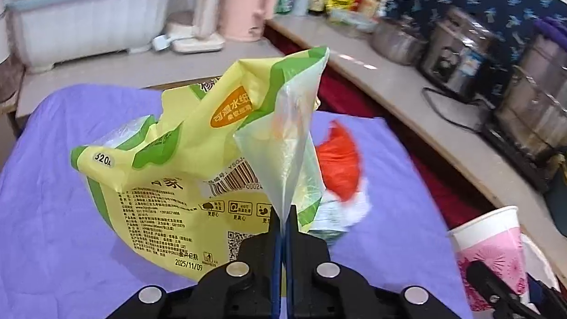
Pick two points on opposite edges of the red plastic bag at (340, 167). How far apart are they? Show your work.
Real size: about 10.1 cm
Edges: (331, 125), (348, 199)
Size in pixels = sqrt((348 - 331)^2 + (199 - 125)^2) = 76 px
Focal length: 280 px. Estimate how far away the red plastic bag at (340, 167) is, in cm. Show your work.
Distance = focal length * real size / size in pixels = 280 * 10.1 / 76 = 37.2 cm
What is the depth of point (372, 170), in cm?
46.2
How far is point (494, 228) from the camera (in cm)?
16.0
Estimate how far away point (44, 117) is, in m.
0.325
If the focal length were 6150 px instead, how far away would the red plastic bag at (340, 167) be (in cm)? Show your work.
Distance = focal length * real size / size in pixels = 6150 * 10.1 / 76 = 817.3 cm
